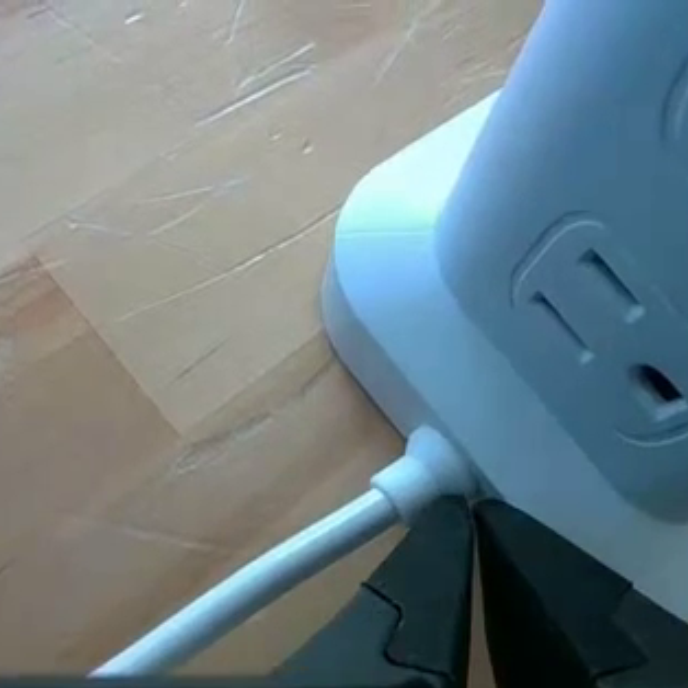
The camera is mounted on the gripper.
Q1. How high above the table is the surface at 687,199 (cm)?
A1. 6.4 cm

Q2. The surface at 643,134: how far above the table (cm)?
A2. 6.5 cm

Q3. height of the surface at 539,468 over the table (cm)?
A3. 1.7 cm

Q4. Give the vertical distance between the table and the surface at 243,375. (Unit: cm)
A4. 0.0 cm

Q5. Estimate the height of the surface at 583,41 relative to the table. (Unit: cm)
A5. 6.7 cm

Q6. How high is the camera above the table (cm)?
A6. 12.0 cm

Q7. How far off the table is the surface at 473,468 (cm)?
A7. 1.6 cm

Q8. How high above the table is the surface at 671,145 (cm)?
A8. 6.7 cm

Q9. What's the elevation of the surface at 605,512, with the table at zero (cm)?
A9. 1.7 cm

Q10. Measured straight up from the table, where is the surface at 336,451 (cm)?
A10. 0.0 cm

